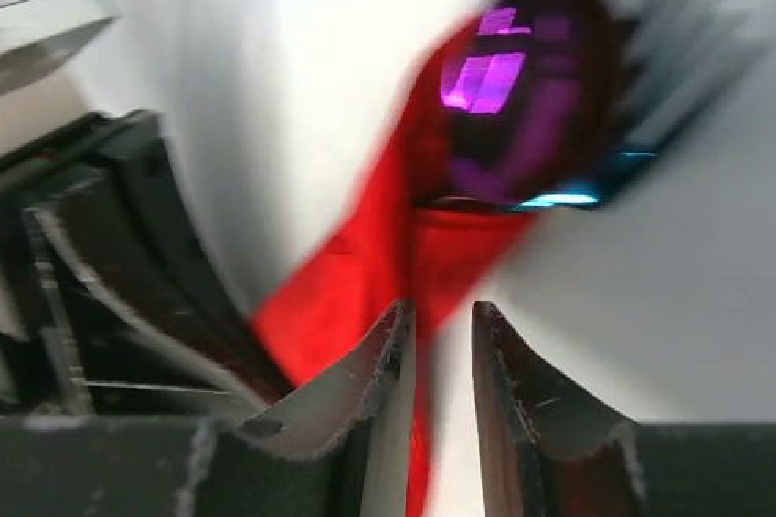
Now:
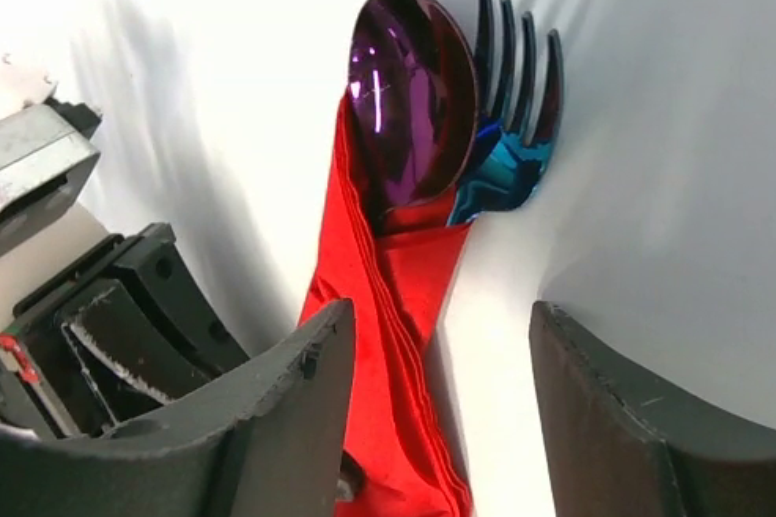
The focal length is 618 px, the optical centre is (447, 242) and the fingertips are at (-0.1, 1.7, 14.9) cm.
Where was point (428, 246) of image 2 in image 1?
[474, 232]
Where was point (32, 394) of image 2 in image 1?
out of view
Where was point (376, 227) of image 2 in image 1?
[422, 201]
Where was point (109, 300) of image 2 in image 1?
[88, 192]
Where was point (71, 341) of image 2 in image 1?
[32, 229]
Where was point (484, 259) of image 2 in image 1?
[531, 255]
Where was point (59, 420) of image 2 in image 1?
out of view
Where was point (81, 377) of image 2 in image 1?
[31, 271]
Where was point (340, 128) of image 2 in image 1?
[421, 87]
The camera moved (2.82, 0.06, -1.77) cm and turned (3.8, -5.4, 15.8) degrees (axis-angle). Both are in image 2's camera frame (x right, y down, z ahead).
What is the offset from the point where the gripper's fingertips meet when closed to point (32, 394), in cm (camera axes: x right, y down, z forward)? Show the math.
Same point in image 1: out of view, so can't triangulate
Depth by eye ~ 20.4 cm
Right of the camera ~ -13.9 cm
Down from the camera ~ 5.1 cm
From the fingertips = (right, down, depth) - fingertips = (-13.9, 5.1, 20.4) - (-0.1, 1.7, 14.9) = (-13.8, 3.4, 5.5) cm
Between the fingers? no
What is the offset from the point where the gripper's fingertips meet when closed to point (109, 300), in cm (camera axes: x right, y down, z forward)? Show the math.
Same point in image 1: (88, 192)
Lens distortion: small
With the camera's turn undone = (88, 192) rotated by (-3.8, 5.4, -15.8) degrees = (166, 321)
Disparity in x = 166 - 109 = 57 px
Pixels from centre = 166 - 447 = -281 px
Depth = (focal length * move right - pixels from centre * move ahead) / disparity = (618 * 2.82 - (-281) * (-1.77)) / 57 = (1742.76 - 497.37) / 57 = 1245.39 / 57 = 21.8 cm
Right of the camera ~ -12.1 cm
Down from the camera ~ 2.1 cm
From the fingertips = (right, down, depth) - fingertips = (-12.1, 2.1, 21.8) - (-0.1, 1.7, 14.9) = (-12.0, 0.4, 6.9) cm
Between the fingers? no
